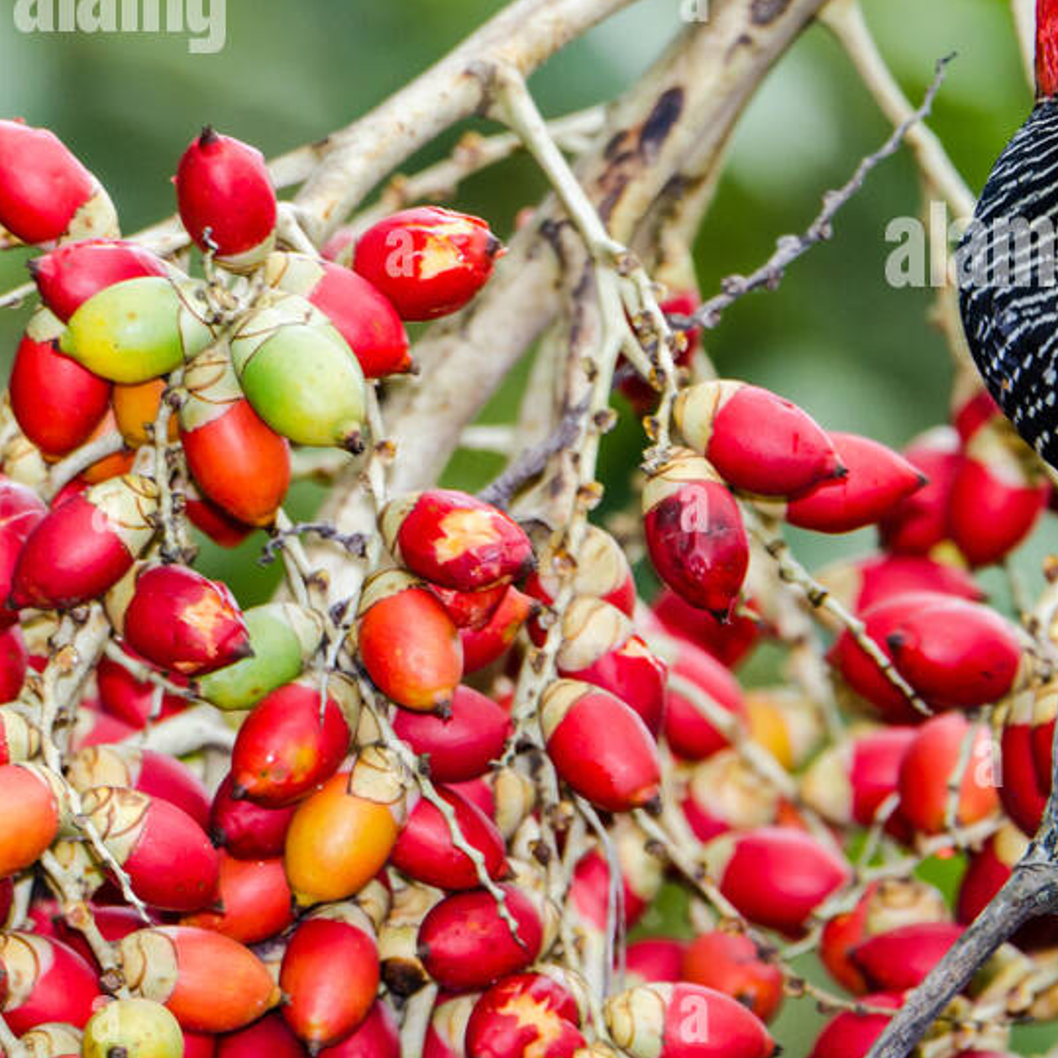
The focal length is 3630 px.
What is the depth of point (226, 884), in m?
0.683
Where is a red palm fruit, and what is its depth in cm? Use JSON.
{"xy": [754, 438], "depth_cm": 69.0}
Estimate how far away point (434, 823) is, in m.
0.683
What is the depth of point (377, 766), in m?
0.678
